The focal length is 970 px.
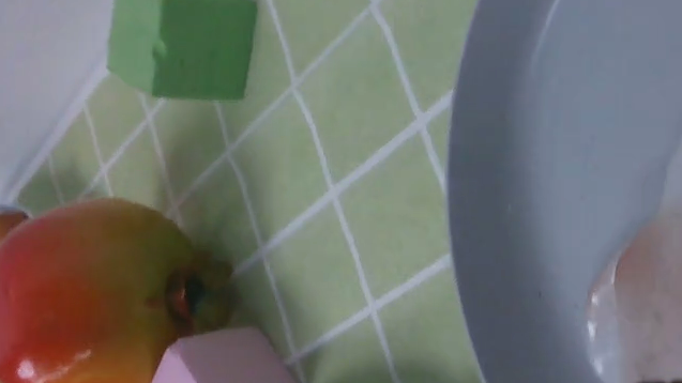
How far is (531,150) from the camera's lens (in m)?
0.248

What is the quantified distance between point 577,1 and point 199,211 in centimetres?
20.3

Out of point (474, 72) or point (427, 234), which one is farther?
point (427, 234)

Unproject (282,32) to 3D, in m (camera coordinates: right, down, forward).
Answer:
(-0.020, -0.055, 0.344)

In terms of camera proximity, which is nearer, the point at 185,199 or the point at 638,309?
the point at 638,309

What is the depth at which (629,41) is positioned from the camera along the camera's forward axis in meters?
0.225

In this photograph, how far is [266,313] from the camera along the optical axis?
362mm

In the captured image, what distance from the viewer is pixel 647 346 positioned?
20.6cm

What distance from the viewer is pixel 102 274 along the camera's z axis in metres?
0.345

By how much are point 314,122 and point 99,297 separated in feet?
0.307

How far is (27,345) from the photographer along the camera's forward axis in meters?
0.344

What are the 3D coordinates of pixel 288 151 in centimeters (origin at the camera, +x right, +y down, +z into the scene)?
(-1.8, -1.4, 34.5)

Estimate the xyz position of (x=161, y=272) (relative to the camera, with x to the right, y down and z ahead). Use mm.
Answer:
(-62, 29, 354)

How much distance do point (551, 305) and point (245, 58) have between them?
16.4cm

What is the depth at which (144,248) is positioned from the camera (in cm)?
35.4

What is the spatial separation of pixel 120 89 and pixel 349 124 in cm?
16.0

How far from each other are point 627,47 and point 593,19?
0.012 meters

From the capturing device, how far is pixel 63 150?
49.4 cm

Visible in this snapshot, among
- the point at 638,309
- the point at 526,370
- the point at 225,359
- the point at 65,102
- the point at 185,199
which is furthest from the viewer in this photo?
the point at 65,102

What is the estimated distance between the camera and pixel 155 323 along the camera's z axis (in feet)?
1.144

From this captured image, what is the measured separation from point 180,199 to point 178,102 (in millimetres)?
39

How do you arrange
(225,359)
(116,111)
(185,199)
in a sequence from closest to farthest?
1. (225,359)
2. (185,199)
3. (116,111)

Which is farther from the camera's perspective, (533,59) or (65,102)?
(65,102)
